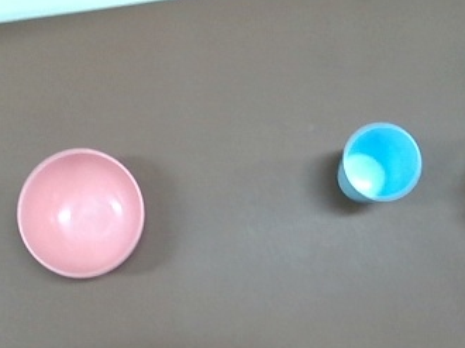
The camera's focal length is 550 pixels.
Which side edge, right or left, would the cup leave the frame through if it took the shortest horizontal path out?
right
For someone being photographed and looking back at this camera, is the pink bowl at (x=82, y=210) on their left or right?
right
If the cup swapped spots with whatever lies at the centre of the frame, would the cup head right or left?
left
